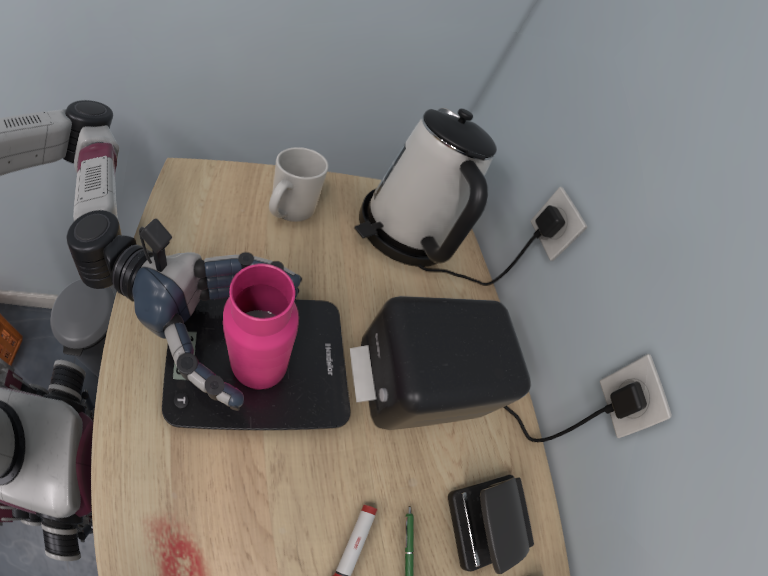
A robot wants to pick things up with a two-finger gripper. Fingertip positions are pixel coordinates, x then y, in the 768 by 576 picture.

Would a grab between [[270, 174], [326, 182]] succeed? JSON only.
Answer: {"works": true}

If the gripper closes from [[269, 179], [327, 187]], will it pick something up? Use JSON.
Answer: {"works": true}

